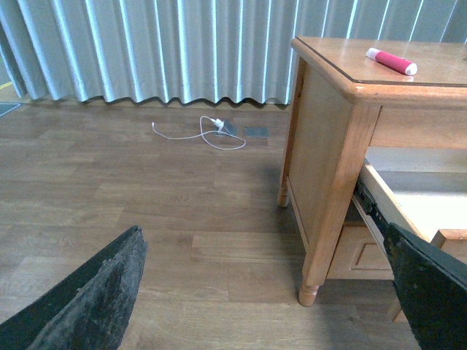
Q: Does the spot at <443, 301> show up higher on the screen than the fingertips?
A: no
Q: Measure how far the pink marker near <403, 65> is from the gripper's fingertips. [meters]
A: about 0.410 meters
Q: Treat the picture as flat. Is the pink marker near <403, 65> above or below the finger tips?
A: above
